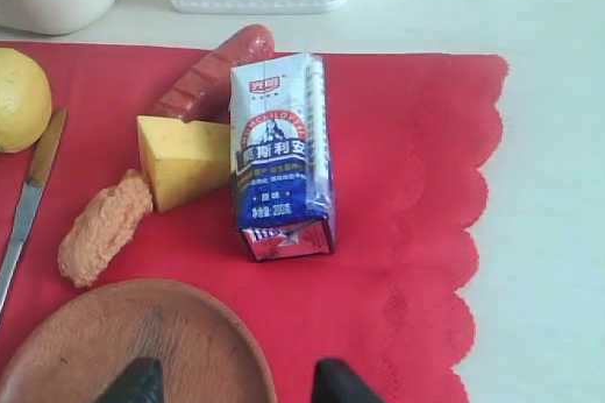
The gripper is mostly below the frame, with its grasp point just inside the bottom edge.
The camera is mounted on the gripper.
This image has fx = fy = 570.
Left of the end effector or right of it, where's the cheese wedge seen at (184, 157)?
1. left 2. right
1.
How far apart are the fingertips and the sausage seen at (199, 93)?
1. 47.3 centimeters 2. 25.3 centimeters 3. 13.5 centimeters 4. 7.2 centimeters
2.
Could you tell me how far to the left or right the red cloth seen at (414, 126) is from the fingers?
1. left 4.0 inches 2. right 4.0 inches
2.
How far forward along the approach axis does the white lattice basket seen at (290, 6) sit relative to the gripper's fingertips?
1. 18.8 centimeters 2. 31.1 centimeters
2.
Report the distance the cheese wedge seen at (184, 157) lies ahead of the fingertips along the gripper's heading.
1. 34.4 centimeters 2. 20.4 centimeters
2.
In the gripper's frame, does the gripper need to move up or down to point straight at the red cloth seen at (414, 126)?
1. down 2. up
2.
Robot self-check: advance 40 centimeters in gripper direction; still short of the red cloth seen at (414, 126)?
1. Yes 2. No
2.
